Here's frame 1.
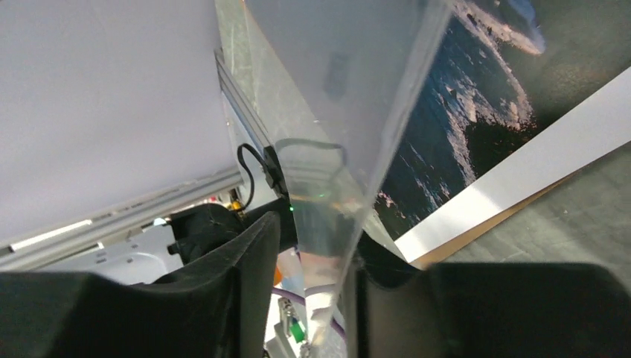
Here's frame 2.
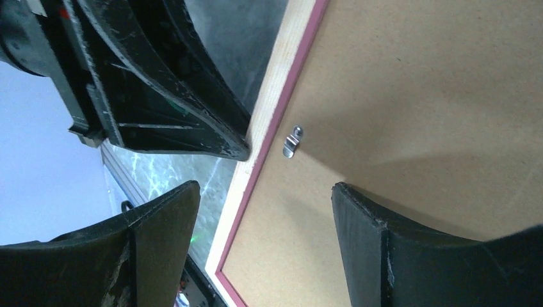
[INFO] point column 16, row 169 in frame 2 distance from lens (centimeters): 46.7
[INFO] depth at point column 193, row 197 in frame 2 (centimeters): 13.8
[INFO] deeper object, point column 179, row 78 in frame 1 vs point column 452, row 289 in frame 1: point column 179, row 78 in frame 1
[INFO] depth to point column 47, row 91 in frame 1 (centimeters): 41.7
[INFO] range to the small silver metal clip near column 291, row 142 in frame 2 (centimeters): 16.8
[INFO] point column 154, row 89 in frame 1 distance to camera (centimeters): 49.7
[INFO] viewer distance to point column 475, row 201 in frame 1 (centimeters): 15.2
